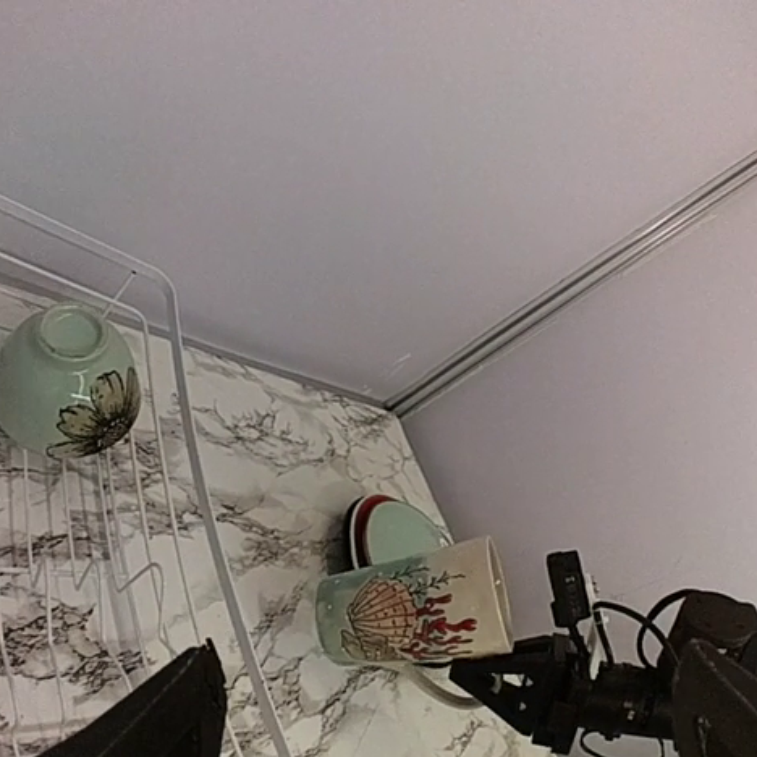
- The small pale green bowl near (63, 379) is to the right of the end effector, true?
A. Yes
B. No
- B. No
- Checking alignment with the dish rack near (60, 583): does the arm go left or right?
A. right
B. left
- B. left
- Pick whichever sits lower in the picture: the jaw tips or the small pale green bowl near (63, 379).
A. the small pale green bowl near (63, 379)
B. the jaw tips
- B. the jaw tips
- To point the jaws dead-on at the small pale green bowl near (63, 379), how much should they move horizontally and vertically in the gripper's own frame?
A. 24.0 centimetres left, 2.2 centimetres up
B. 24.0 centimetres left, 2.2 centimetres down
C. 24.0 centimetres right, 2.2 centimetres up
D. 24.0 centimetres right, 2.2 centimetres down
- B. 24.0 centimetres left, 2.2 centimetres down
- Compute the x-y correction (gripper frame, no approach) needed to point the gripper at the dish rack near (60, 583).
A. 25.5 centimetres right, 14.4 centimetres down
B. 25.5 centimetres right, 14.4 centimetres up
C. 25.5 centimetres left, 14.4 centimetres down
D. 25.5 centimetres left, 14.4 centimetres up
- C. 25.5 centimetres left, 14.4 centimetres down
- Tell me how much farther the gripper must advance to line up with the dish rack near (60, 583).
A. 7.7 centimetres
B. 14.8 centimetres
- B. 14.8 centimetres
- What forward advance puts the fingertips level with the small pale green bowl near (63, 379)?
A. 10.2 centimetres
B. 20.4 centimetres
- B. 20.4 centimetres
